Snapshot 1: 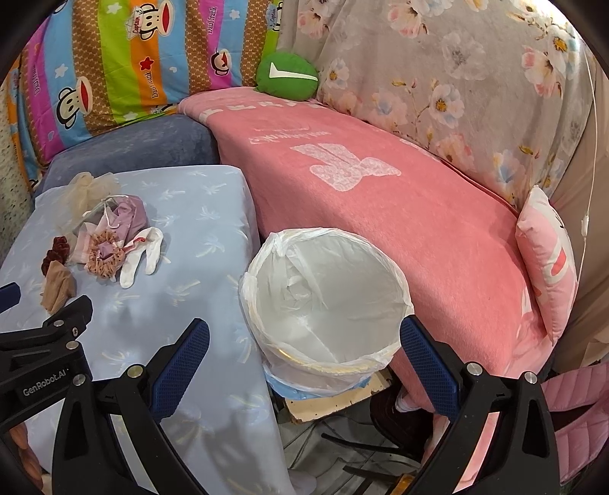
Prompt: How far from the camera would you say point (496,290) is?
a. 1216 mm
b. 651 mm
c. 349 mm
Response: c. 349 mm

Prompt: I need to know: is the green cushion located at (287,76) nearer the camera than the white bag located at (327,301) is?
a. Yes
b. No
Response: b. No

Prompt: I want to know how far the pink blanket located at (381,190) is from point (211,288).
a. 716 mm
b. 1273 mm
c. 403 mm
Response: c. 403 mm

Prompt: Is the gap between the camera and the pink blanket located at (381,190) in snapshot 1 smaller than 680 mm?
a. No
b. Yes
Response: b. Yes

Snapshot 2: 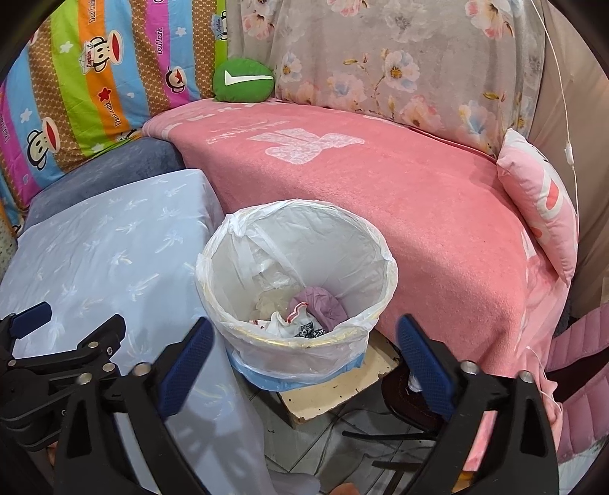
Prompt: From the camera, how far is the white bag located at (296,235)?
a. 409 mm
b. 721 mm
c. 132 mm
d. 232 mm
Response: a. 409 mm

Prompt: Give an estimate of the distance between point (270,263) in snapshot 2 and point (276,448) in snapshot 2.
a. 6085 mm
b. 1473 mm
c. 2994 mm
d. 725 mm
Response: d. 725 mm

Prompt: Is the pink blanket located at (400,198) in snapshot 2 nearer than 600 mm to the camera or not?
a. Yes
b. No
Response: a. Yes

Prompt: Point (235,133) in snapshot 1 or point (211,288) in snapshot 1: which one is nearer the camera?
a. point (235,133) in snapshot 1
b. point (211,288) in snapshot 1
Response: b. point (211,288) in snapshot 1

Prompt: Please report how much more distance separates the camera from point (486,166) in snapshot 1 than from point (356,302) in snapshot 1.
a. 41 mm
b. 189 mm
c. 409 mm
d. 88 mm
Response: b. 189 mm

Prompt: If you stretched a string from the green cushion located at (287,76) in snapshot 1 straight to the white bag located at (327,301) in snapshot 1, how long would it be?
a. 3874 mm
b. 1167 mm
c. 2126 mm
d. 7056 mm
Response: b. 1167 mm

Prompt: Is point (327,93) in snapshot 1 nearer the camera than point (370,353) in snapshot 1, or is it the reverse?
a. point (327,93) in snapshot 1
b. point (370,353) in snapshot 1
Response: b. point (370,353) in snapshot 1

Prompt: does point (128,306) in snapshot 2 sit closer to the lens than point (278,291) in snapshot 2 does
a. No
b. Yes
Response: b. Yes

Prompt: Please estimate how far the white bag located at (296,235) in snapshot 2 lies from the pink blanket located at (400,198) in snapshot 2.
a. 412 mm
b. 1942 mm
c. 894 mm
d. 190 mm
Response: d. 190 mm

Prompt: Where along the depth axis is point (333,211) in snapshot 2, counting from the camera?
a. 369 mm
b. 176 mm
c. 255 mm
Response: a. 369 mm

